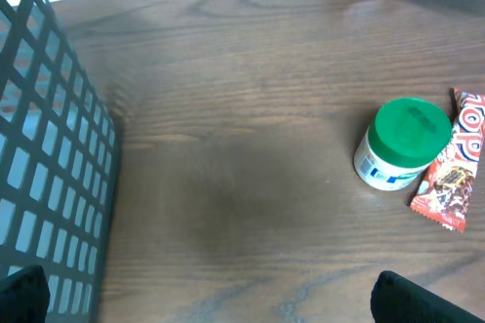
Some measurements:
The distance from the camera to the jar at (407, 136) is 28.8 centimeters.
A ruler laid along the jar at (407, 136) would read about 9.9 centimeters.
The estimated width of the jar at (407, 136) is 6.3 centimeters.
